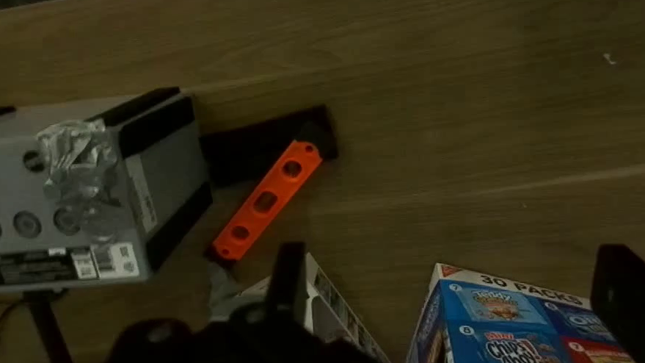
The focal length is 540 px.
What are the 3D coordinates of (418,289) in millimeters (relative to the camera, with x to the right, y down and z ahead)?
(126, 142, 696)

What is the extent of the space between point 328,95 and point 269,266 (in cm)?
23.8

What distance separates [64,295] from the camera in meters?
0.75

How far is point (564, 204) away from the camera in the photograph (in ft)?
2.08

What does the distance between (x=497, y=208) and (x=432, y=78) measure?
179mm

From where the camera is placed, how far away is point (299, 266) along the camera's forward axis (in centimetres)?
14.1

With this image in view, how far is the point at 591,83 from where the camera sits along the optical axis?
1.927 feet

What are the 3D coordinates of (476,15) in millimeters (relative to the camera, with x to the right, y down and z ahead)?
(168, -181, 581)

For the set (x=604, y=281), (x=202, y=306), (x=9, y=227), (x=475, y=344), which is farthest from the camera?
(x=202, y=306)

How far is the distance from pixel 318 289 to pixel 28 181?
13.19 inches

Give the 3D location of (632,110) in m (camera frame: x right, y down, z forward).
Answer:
(0.350, -0.080, 0.591)

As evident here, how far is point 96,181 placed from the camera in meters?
0.45

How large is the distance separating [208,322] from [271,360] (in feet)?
2.21

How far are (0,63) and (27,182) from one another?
27.5 centimetres

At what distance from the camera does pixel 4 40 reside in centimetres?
65.0

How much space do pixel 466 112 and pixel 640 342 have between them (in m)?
0.51

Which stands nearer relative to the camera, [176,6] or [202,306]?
[176,6]

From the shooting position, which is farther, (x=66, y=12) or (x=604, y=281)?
(x=66, y=12)

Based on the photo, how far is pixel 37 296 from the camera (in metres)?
0.75

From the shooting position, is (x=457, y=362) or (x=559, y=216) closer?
(x=457, y=362)

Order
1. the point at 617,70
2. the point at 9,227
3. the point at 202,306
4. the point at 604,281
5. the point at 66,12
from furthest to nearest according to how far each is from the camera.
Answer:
the point at 202,306 → the point at 66,12 → the point at 617,70 → the point at 9,227 → the point at 604,281

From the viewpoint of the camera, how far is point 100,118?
1.494 ft

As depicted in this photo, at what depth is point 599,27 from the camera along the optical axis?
0.57 m
